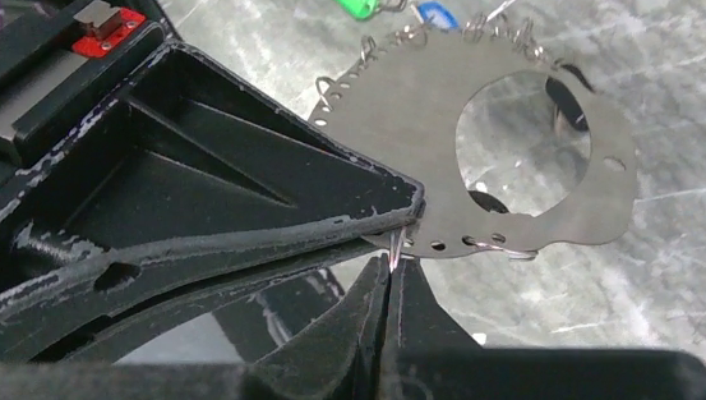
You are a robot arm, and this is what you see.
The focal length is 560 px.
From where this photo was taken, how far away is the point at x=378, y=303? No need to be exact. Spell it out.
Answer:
eleven centimetres
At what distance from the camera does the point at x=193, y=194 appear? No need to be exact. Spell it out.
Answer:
fifteen centimetres
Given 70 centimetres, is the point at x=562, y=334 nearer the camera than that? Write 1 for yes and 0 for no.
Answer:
1
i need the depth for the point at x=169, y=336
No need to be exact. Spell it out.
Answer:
fifty-one centimetres
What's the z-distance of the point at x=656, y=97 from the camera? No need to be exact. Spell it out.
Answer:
thirty centimetres
